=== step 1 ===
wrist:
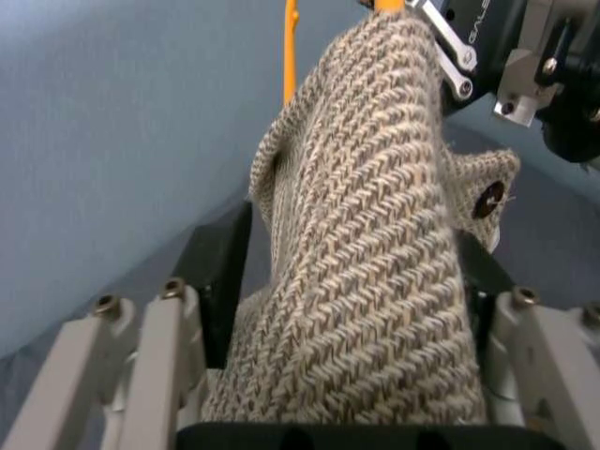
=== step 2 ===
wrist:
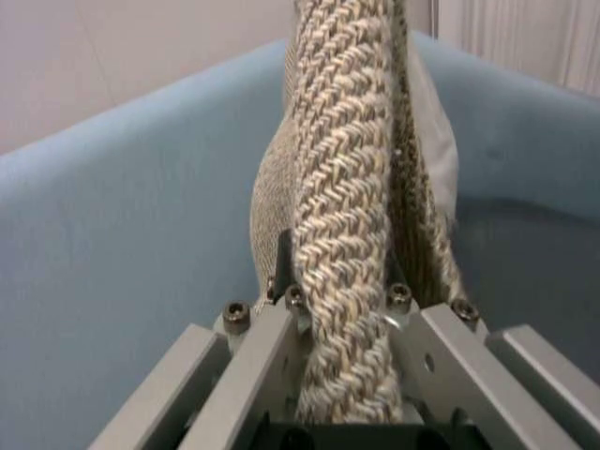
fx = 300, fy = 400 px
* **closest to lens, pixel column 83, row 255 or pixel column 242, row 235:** pixel column 83, row 255
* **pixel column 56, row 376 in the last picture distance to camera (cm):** 47
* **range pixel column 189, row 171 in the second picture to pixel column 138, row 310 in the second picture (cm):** 20
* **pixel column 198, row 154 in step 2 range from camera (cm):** 56
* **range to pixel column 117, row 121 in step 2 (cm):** 50
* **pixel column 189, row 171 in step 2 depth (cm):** 56
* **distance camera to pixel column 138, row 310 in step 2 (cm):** 53
